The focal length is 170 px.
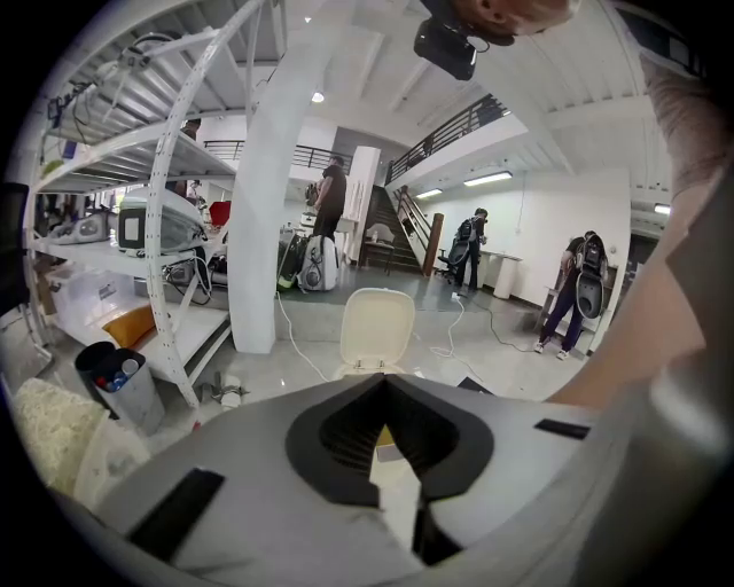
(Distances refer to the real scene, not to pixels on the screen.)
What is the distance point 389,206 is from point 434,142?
6.575ft

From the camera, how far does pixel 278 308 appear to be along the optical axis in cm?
94.8

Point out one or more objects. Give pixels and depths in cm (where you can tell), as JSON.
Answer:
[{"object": "dark staircase", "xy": [382, 208], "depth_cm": 443.3}, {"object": "standing people", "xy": [473, 253]}]

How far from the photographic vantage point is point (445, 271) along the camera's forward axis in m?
3.618

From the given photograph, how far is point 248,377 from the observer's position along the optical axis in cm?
65.0

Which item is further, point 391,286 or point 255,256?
point 391,286

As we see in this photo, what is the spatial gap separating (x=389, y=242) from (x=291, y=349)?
196.0 cm

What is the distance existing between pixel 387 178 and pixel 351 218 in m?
3.729

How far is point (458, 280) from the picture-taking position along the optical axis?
2.967 m

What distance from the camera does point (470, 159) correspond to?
237.5cm

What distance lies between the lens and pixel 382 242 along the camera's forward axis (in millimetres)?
2434

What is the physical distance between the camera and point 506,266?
2385 mm

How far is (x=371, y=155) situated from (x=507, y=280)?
9.797 ft

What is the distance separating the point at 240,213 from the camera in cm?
62.5

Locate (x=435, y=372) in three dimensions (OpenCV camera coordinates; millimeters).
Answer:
(369, 518, 973)

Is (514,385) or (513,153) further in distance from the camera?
(513,153)

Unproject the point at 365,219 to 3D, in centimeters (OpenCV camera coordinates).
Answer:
(-15.3, -104.1, 249.3)

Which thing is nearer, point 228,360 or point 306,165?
point 228,360
